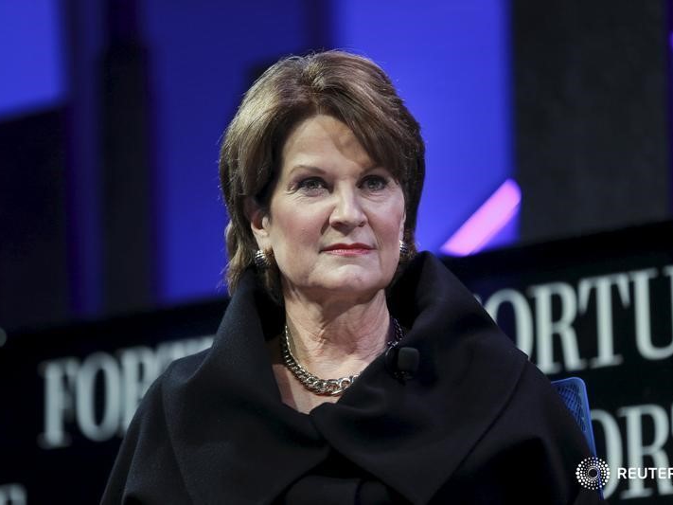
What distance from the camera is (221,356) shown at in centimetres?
439

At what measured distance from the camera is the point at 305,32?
8.59 metres

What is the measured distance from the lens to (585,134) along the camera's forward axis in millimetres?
7035

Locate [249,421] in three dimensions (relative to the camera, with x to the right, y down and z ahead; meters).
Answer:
(-0.14, 0.28, 4.20)

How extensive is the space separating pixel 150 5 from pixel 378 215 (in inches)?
206

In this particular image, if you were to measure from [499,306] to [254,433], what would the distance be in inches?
78.0

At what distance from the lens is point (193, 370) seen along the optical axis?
4.51m

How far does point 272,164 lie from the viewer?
4449 millimetres

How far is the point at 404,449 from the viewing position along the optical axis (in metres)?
4.03

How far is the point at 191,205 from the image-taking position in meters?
9.05

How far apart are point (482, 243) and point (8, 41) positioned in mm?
3161

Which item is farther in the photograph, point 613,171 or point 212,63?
point 212,63

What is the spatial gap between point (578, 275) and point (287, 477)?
6.29 feet

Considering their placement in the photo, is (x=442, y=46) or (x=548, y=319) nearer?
(x=548, y=319)

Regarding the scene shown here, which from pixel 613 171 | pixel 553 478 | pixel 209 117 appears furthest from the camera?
pixel 209 117

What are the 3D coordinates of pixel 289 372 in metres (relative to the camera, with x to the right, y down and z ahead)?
(-0.08, 0.21, 4.56)

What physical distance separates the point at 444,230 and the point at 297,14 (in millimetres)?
1513

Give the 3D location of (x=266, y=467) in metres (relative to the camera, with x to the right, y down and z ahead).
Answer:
(-0.11, 0.34, 4.09)

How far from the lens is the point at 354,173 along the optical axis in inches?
169

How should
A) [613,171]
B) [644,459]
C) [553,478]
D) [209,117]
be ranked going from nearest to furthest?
[553,478], [644,459], [613,171], [209,117]

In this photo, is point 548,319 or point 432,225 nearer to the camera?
point 548,319

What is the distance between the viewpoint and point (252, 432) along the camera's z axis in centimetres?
418

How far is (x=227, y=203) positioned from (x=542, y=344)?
1.35 meters
